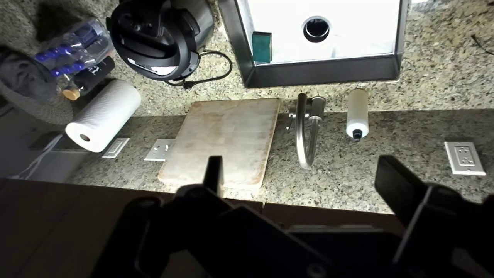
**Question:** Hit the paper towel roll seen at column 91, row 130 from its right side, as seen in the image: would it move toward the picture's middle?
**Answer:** no

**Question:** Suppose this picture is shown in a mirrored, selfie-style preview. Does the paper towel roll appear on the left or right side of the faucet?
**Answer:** right

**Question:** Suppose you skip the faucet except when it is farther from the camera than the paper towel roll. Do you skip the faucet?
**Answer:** yes

